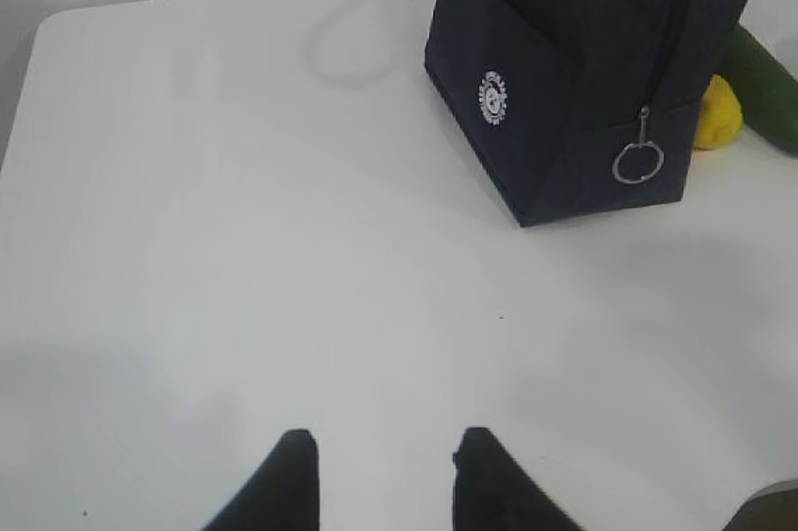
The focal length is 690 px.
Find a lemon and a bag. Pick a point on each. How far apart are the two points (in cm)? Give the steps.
Lemon: at (719, 127), depth ≈ 43.9 cm
Bag: at (573, 85), depth ≈ 35.4 cm
Offset across the image ≈ 11.6 cm
Depth offset = 43.9 − 35.4 = 8.5 cm
Straight-line distance = √(offset across the image² + depth offset²) = √(11.6² + 8.5²) = 14.4 cm
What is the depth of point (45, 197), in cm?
44.4
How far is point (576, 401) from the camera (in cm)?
34.3
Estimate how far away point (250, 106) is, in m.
0.497
